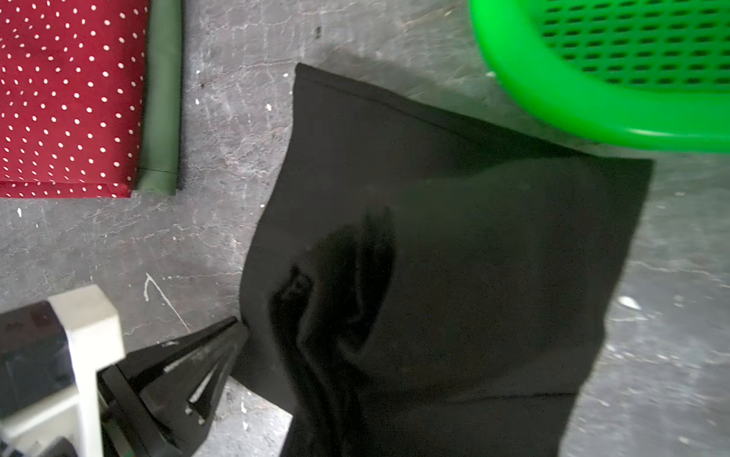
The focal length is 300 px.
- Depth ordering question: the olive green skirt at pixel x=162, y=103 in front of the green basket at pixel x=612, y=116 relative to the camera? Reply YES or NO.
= NO
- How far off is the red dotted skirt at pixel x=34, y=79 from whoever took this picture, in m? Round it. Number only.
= 0.19
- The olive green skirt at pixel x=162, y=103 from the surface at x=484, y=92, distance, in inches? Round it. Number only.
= 10
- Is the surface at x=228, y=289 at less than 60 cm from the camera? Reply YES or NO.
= YES
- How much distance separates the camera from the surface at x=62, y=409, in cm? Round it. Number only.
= 11
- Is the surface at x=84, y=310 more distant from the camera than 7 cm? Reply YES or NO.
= YES
